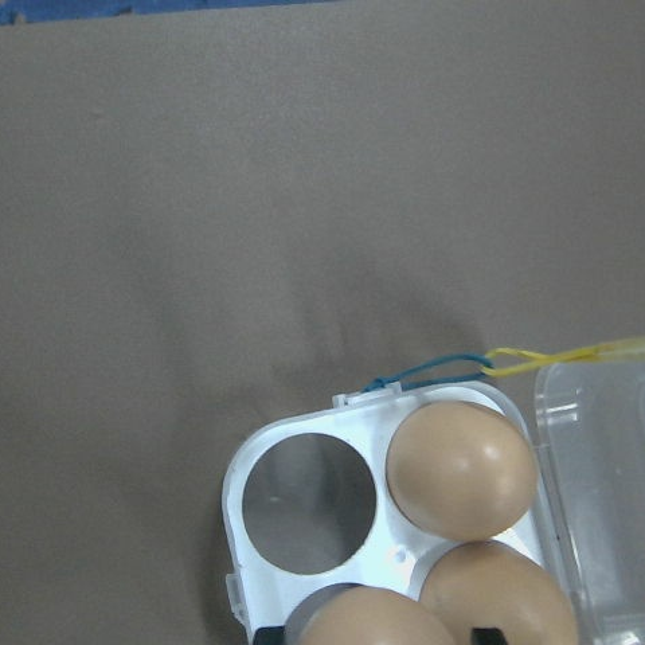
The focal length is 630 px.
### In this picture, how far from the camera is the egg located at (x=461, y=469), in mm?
181

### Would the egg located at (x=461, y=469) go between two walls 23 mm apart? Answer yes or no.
no

